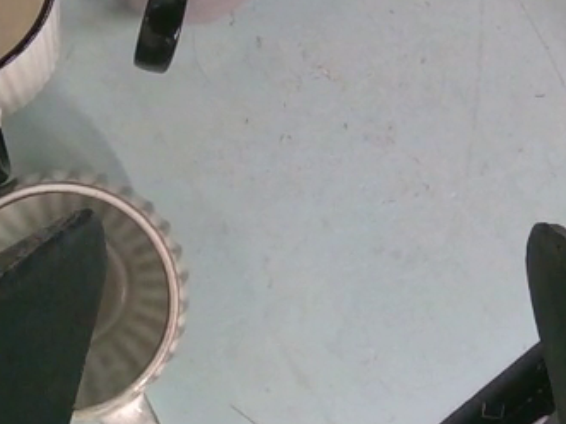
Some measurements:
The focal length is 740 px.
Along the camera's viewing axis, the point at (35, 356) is 4.7 in out.
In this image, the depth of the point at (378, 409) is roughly 15.1 in.
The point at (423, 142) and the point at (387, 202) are 1.6 in apart.
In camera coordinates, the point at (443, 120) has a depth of 15.8 in.
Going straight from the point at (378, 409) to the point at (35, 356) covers 11.4 in.
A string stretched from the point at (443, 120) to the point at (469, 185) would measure 1.5 in.
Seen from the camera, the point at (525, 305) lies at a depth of 16.1 in.
